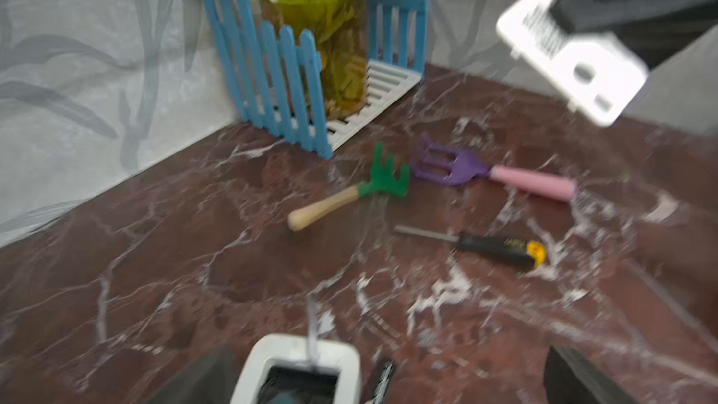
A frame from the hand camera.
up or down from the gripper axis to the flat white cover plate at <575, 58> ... up
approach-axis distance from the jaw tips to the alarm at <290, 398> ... 81 mm
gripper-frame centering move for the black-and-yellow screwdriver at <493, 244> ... right 112 mm, then down 130 mm
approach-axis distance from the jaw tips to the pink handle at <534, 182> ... 314 mm
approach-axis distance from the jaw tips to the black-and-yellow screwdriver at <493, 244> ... 220 mm
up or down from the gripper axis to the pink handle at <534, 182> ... down
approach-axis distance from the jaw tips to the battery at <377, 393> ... 94 mm
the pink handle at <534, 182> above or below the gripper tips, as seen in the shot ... above
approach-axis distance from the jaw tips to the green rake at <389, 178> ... 335 mm
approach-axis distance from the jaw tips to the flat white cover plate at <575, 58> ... 78 mm
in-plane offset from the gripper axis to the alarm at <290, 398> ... left 70 mm, then down 151 mm
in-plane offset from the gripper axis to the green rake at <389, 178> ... right 3 mm, then down 116 mm
